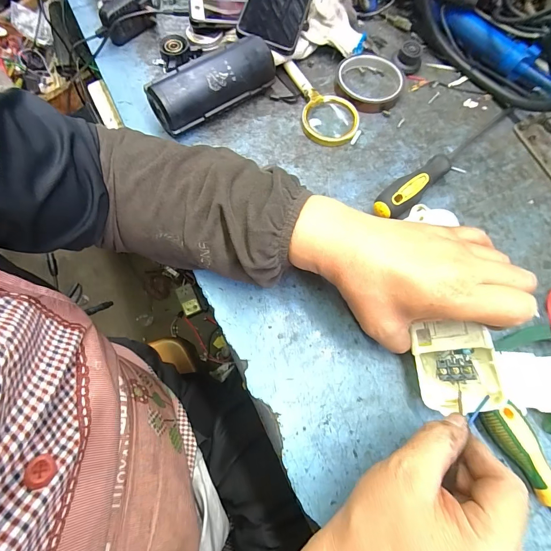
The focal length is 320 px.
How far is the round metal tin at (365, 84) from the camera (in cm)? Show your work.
Edge pixels: (334, 83), (403, 83)
Real size: about 9.1 cm
Size in the image = 403 - 334 = 69 px
Distance = focal length * real size / size in the image = 320 * 9.1 / 69 = 42.2 cm
